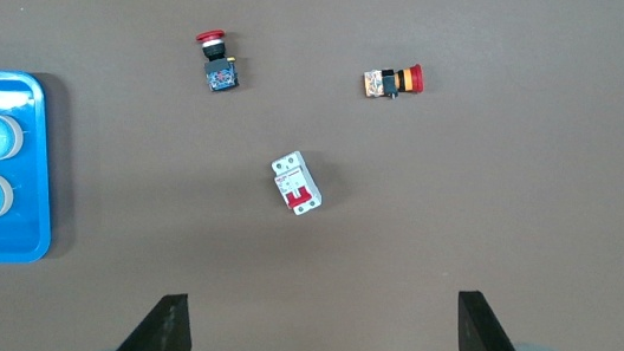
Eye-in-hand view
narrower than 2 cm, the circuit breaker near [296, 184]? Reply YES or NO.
NO

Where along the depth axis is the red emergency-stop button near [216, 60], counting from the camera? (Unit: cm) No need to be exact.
60 cm

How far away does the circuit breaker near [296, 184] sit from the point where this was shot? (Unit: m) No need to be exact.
0.58 m

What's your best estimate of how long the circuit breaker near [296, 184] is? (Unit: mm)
79 mm

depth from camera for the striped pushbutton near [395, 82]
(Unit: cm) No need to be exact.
61 cm

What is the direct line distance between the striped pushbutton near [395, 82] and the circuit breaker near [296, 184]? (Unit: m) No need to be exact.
0.19 m

